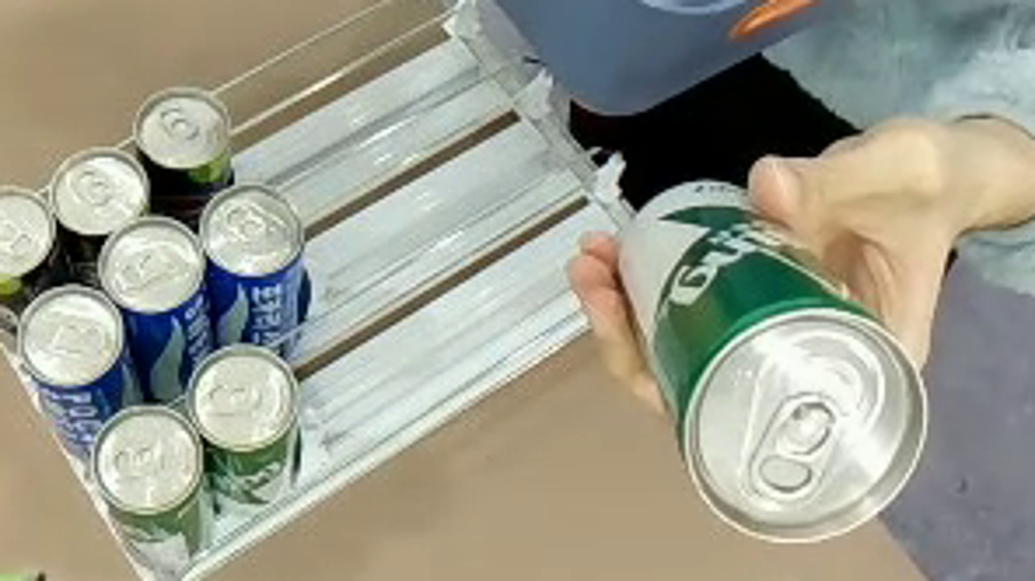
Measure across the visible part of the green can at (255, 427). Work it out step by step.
Physical size ~ 4.7 cm
Endpoints: (197, 427), (298, 427)
Size in pixels = 298 - 197 = 101 px
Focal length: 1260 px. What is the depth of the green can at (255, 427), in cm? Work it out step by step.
Depth = focal length * physical size / size in pixels = 1260 * 4.7 / 101 = 58.6 cm
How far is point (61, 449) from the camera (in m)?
0.708
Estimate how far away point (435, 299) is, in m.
0.763
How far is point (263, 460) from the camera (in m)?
0.593
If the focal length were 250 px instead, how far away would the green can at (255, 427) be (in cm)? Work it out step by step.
Depth = focal length * physical size / size in pixels = 250 * 4.7 / 101 = 11.6 cm
